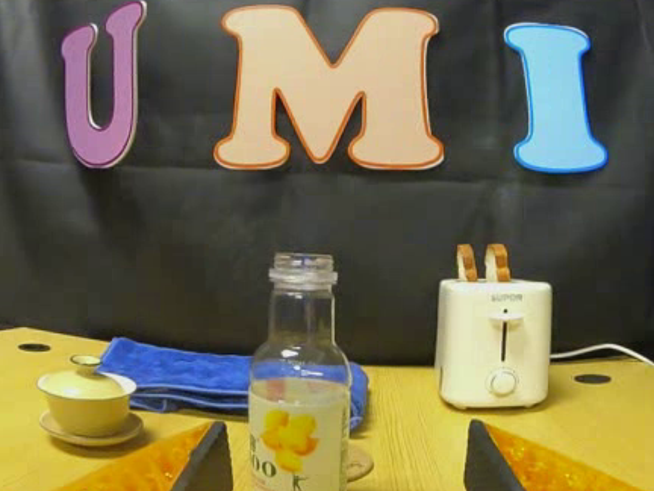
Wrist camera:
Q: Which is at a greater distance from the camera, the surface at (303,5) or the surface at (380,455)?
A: the surface at (303,5)
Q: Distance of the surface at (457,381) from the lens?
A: The surface at (457,381) sits about 21.1 inches away.
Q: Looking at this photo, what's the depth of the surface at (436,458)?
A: Looks like 15.4 inches.
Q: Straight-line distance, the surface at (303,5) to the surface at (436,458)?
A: Looks like 32.3 inches.
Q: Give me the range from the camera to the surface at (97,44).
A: Estimated at 29.9 inches.
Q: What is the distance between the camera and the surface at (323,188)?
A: About 30.5 inches from the camera.
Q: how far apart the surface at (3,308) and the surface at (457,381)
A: Estimated: 32.5 inches.
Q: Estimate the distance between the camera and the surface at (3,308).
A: Looks like 30.9 inches.
